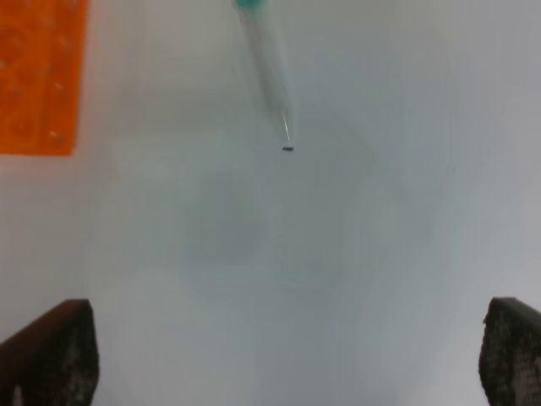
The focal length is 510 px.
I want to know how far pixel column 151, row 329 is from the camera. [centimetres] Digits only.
36.3
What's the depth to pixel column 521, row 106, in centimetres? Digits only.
35.6
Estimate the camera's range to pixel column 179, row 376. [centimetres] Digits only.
36.0
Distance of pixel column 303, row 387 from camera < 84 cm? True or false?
true
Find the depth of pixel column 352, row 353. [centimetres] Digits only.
35.3
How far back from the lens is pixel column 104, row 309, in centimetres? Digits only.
36.6
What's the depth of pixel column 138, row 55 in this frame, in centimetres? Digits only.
37.9
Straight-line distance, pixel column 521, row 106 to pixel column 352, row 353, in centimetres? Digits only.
20.4
